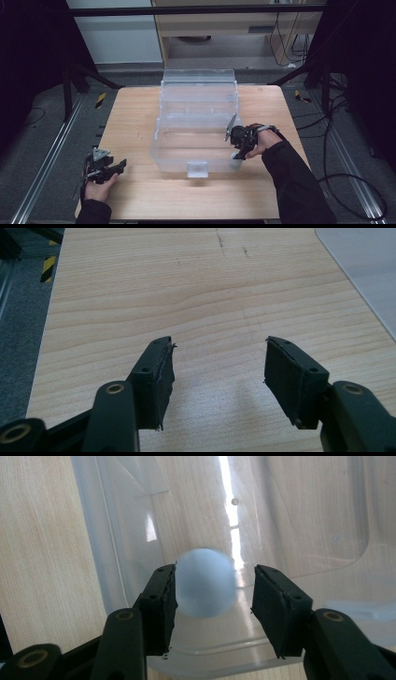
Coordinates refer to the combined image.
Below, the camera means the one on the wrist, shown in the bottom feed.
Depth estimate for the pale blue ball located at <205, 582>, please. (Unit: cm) It's about 17.3 centimeters away.
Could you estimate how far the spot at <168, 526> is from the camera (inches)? Depth: 6.7 inches.
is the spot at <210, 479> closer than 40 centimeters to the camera Yep
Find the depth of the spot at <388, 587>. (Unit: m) Around 0.176 meters.
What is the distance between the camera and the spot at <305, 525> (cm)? Its depth is about 17.0 centimeters.
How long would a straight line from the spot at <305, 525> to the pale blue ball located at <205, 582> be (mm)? 97 millimeters or so.
